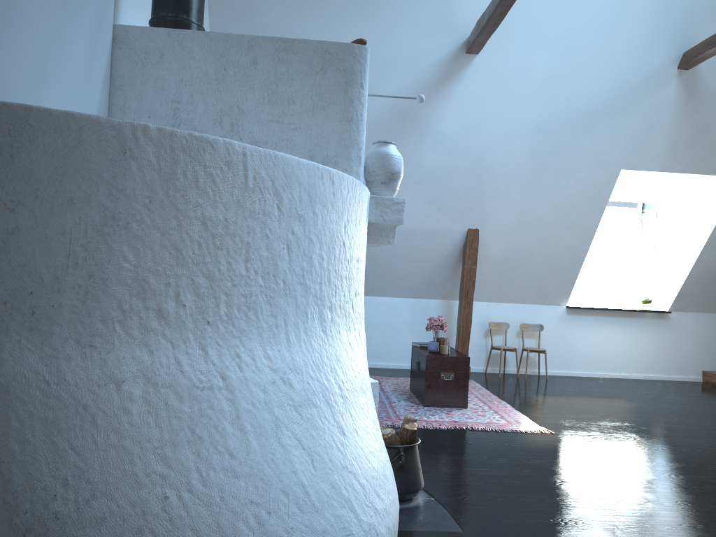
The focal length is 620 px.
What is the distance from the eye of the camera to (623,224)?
556 inches

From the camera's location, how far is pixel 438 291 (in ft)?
27.2

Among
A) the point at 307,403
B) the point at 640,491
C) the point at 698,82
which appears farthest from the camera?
the point at 698,82

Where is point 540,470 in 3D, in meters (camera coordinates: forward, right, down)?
(4.03, 1.19, 1.32)

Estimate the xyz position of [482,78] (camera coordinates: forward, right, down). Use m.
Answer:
(6.38, 1.28, -1.95)

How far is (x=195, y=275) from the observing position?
1.80 meters

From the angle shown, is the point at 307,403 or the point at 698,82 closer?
the point at 307,403

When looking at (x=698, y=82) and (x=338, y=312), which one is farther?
(x=698, y=82)

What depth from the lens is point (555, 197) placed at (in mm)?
7333

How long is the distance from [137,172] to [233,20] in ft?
15.8

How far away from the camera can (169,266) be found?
1754mm

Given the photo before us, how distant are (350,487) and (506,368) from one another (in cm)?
689

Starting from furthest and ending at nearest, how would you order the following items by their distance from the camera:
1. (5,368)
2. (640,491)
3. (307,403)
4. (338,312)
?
(640,491) → (338,312) → (307,403) → (5,368)

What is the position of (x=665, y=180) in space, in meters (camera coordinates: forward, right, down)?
(7.67, 3.80, -1.08)

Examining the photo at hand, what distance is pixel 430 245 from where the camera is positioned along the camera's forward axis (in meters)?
7.77

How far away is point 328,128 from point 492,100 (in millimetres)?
4086

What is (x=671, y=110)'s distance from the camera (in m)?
6.63

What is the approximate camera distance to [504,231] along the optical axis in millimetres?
7651

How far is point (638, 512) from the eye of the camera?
336 cm

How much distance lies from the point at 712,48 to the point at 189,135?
5.75 meters

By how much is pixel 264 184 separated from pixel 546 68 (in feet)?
17.1

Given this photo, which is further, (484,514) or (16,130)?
(484,514)

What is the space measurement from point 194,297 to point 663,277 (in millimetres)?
8411
